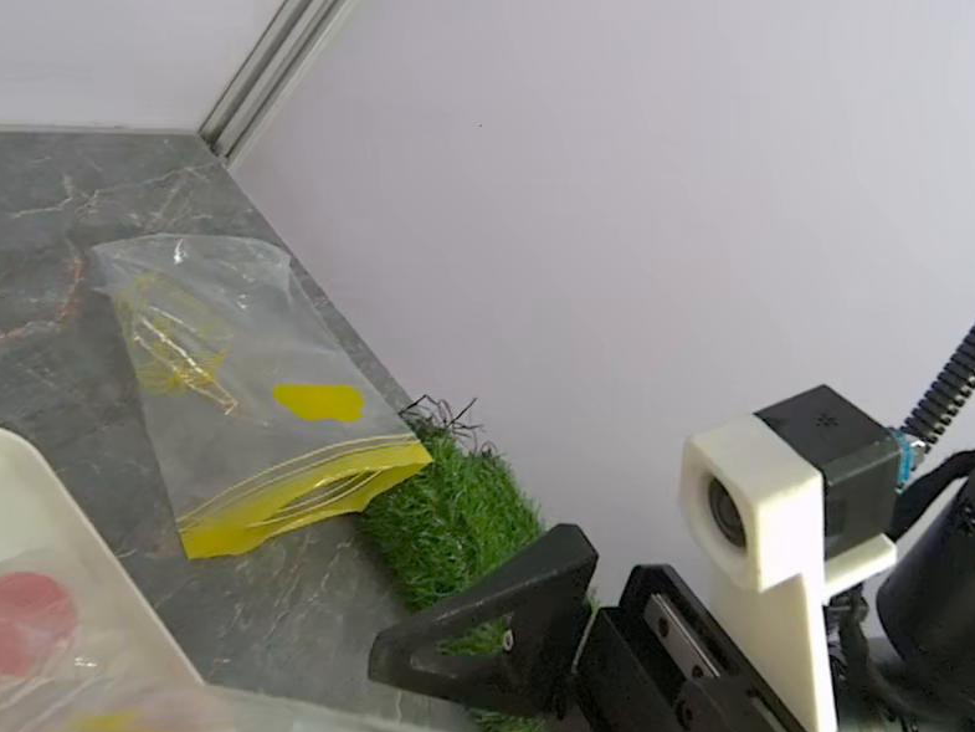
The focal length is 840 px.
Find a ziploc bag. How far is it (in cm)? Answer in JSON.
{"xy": [281, 443], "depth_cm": 50.4}
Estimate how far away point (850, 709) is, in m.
0.236
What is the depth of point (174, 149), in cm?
73.1
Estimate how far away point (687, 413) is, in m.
0.735
